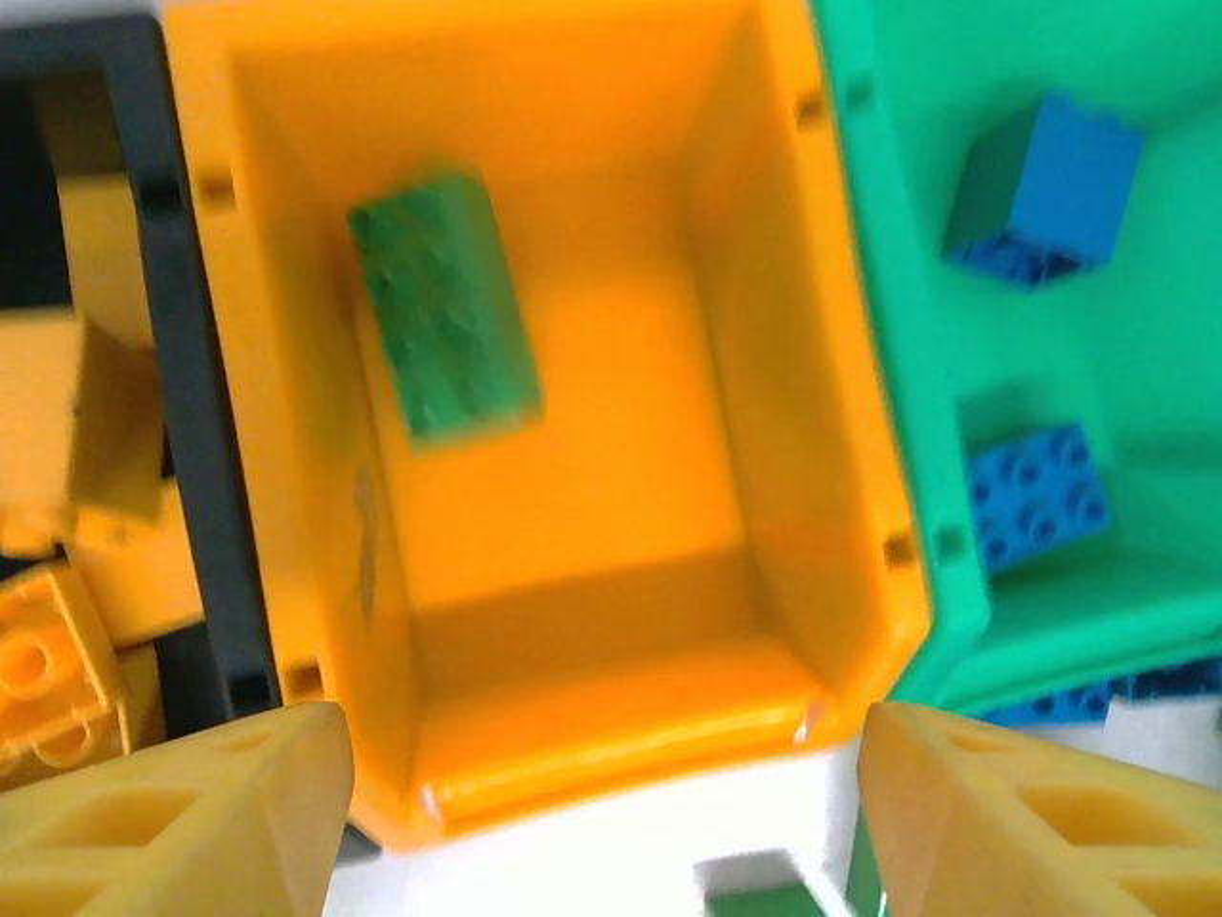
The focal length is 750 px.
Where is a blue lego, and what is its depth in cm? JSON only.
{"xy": [1045, 182], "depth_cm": 19.8}
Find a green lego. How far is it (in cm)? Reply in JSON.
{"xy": [440, 281], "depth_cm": 17.9}
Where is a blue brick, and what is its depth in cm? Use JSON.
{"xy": [1083, 705], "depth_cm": 21.0}
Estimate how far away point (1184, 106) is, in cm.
19.1
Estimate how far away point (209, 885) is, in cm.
6.1
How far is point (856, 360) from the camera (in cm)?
14.5
